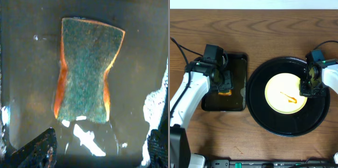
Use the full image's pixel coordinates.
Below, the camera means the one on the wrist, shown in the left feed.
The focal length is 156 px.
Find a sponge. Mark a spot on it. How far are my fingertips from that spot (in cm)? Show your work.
Where the fingertips would meet: at (100, 137), depth: about 9.5 cm
Sponge: at (84, 69), depth: about 13.1 cm
Forward = object depth - fingertip depth = 13.1 - 9.5 = 3.6 cm
Right of the fingertips: about -1.4 cm
Down from the fingertips: about -4.4 cm
Total distance = sqrt(forward^2 + right^2 + down^2) = sqrt(3.6^2 + (-1.4)^2 + (-4.4)^2) = 5.9 cm
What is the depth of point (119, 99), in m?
0.171
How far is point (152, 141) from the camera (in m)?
0.087
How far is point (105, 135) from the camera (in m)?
0.180
